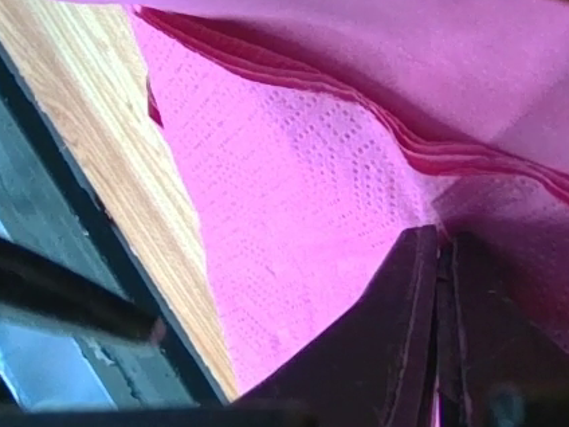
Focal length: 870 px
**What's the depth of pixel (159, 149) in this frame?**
26 cm

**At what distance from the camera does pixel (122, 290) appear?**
36 cm

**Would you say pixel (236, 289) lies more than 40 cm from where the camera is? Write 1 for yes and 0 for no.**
0

